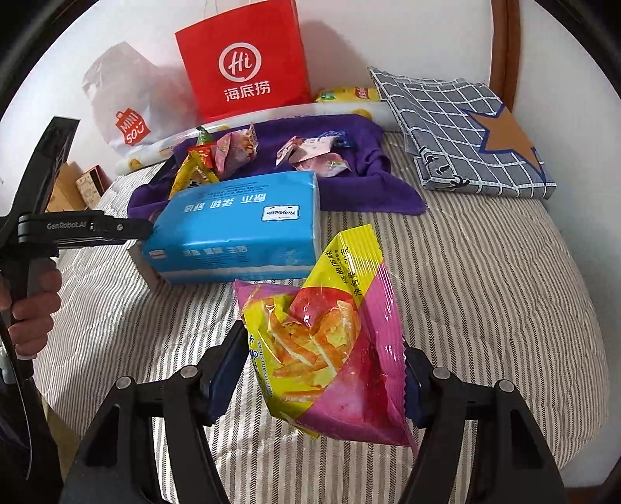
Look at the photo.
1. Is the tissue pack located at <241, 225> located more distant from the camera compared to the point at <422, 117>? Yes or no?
no
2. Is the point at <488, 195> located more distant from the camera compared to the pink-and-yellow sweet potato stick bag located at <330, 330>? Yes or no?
yes
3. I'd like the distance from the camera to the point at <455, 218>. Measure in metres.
I'd say 0.231 metres.
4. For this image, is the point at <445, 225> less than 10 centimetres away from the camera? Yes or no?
no
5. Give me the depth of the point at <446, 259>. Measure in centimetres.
Depth: 20.1 centimetres.
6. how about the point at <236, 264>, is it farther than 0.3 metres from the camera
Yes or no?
no
